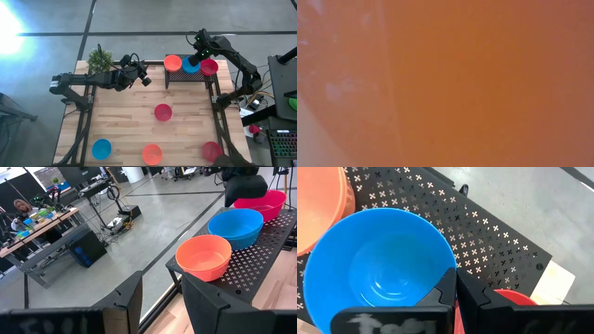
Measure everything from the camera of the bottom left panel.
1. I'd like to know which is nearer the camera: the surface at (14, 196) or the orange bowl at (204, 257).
orange bowl at (204, 257)
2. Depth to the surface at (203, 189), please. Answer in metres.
3.28
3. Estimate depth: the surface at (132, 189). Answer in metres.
5.14
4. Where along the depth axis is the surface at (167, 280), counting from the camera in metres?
1.67
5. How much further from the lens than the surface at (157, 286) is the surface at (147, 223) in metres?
1.32
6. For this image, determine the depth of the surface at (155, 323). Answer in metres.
0.44
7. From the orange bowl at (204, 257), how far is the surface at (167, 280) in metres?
1.34
